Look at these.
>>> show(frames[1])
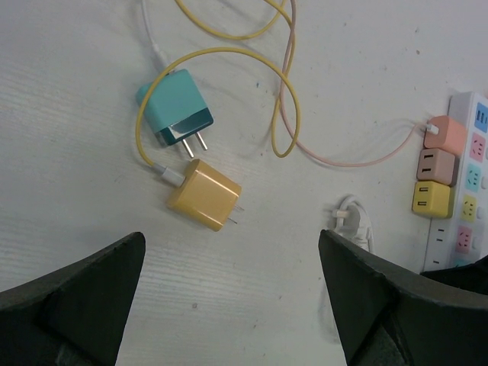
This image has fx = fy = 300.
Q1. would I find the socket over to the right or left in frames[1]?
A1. Right.

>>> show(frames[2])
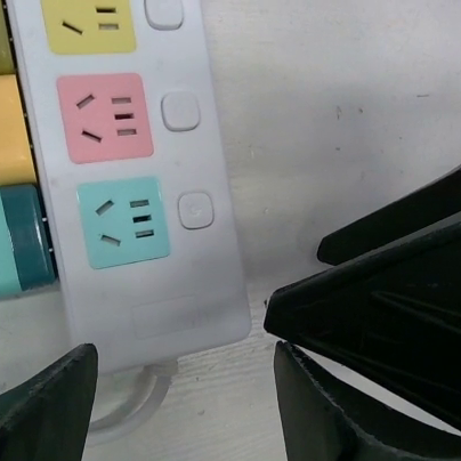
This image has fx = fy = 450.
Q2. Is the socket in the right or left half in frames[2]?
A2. Left.

